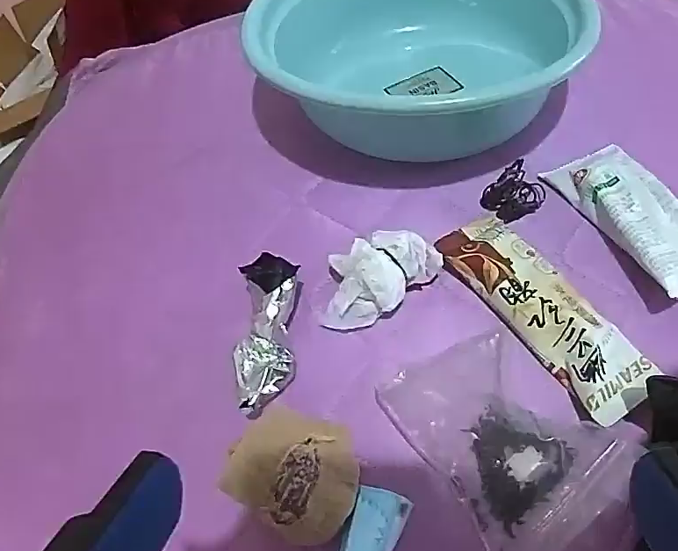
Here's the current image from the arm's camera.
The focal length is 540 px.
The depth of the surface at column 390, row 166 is 40.0cm.
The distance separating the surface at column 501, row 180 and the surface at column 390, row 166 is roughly 8.6cm.
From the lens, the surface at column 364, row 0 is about 45.9cm away.
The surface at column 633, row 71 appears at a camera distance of 41.6cm.
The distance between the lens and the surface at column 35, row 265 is 40.1cm.
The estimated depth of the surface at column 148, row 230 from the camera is 40.2cm.
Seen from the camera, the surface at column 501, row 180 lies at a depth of 36.1cm.
